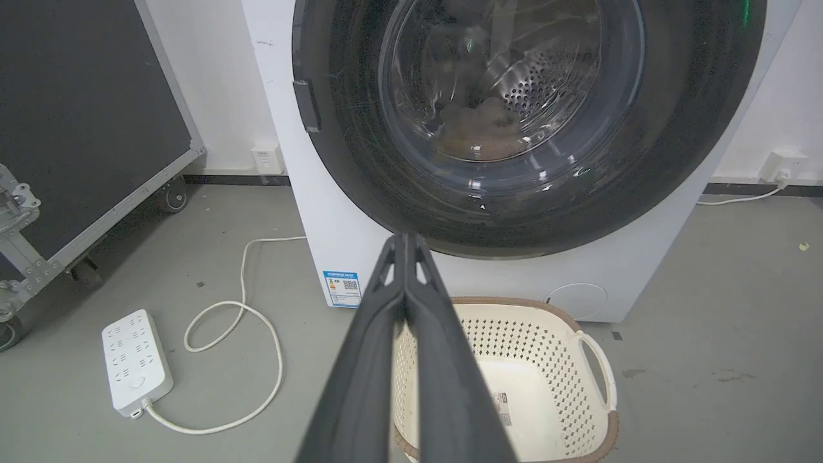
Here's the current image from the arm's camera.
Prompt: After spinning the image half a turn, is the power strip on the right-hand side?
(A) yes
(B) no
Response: (A) yes

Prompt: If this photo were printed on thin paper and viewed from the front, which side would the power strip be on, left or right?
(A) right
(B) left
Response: (B) left

